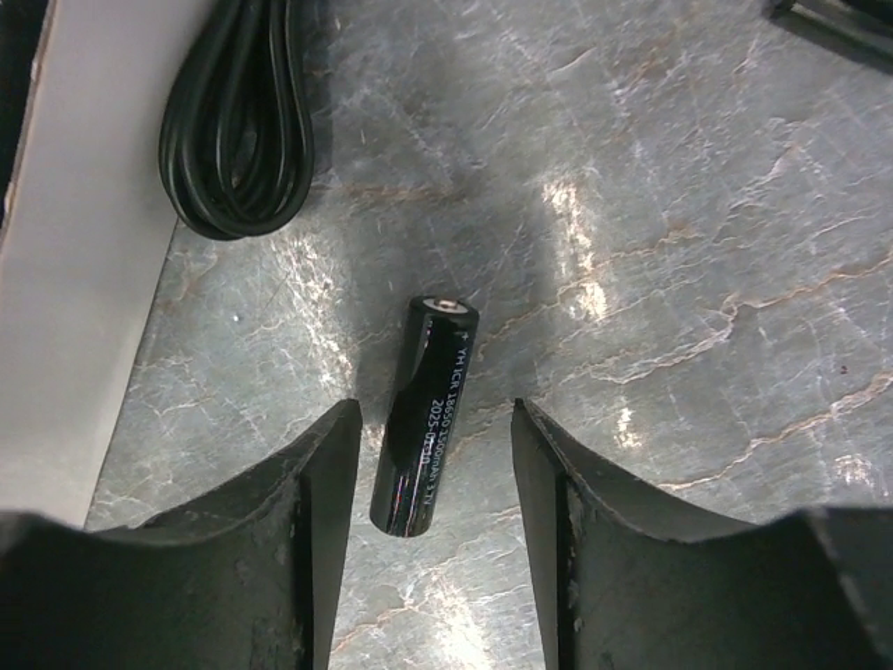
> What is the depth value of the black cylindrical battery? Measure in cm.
About 13.4 cm.
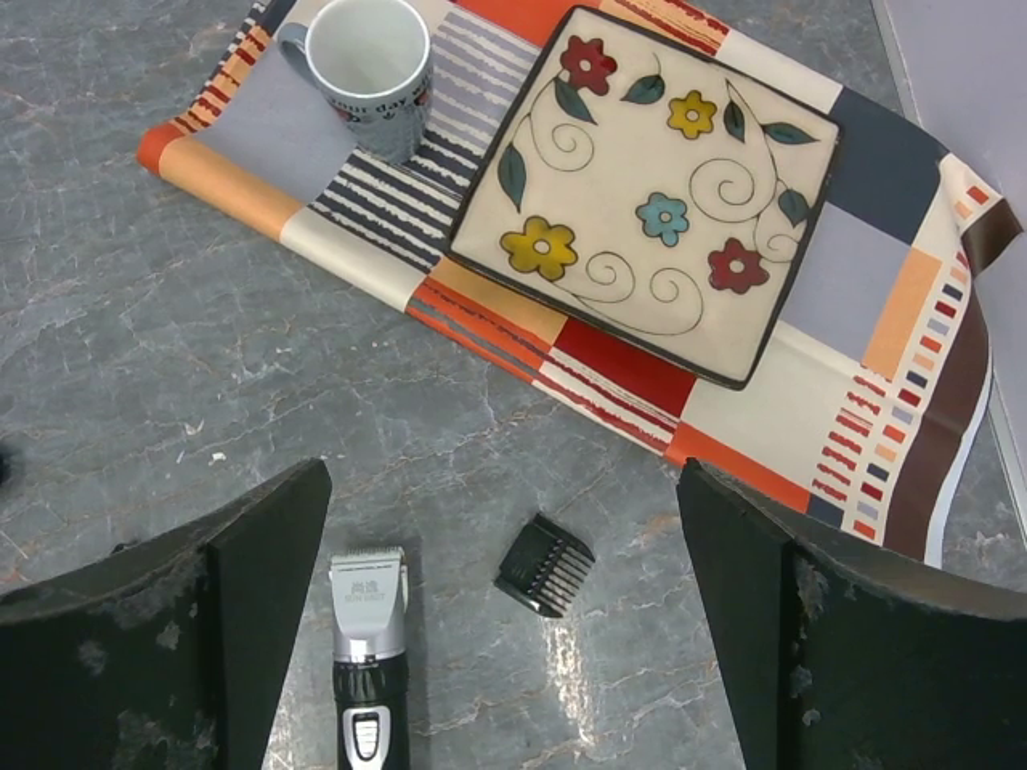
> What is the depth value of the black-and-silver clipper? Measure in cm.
About 34.8 cm.
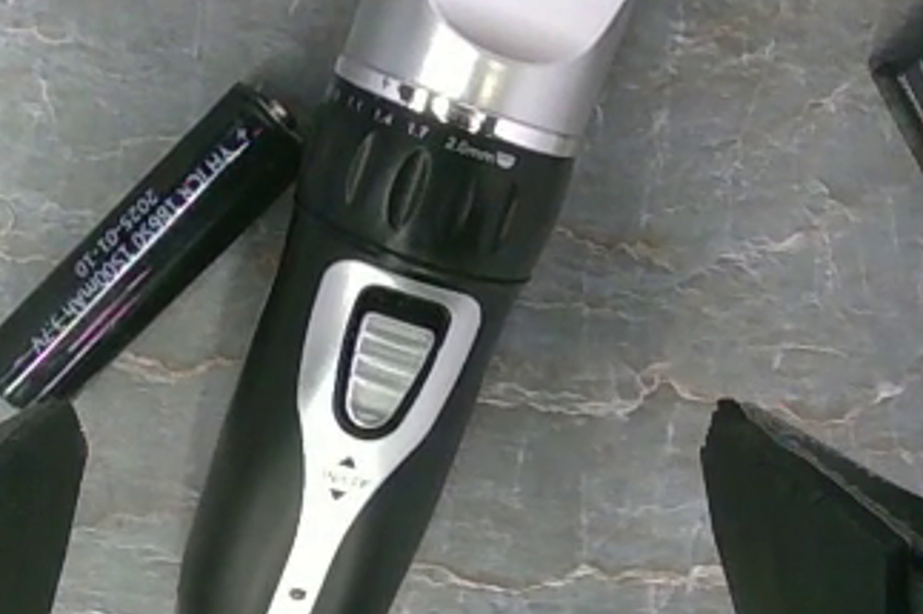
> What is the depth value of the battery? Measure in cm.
About 17.9 cm.
